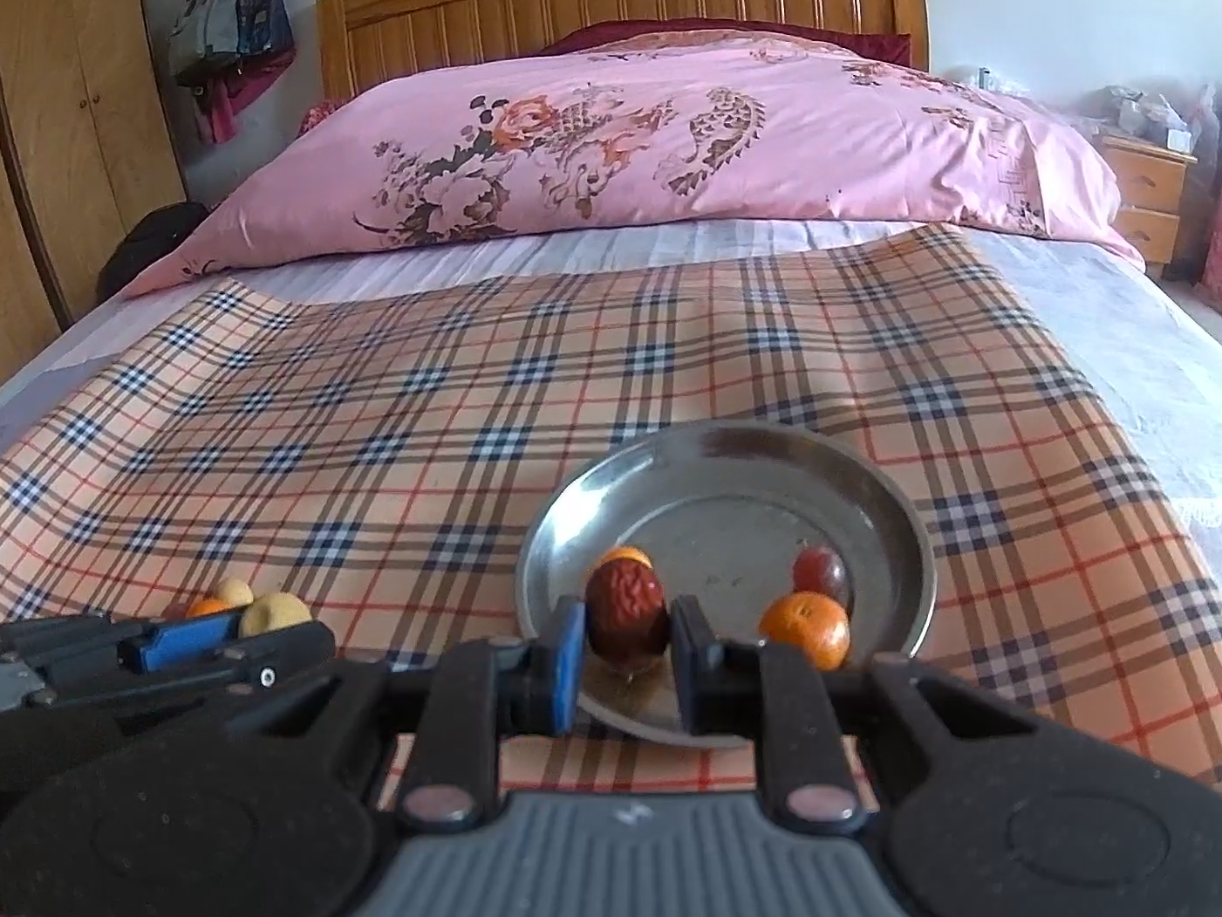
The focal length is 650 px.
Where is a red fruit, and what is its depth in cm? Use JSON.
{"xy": [817, 571], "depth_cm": 30.9}
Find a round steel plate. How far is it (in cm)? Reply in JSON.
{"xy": [720, 500], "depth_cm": 38.6}
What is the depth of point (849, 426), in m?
0.396
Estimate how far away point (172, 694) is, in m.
0.125
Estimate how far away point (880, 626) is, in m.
0.289
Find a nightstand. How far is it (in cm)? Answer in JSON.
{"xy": [1151, 173], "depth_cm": 138.3}
